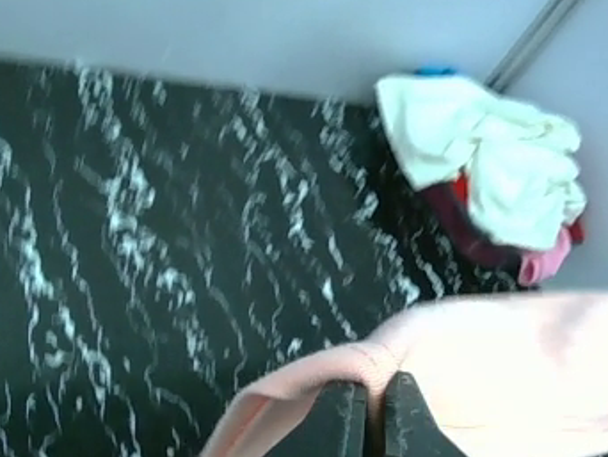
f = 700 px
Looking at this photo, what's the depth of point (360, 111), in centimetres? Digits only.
111.2
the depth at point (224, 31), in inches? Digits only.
36.6
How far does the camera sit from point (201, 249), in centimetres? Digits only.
79.3
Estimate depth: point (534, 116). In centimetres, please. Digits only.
98.9
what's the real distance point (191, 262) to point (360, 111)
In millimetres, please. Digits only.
455
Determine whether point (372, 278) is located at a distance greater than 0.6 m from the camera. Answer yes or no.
Yes
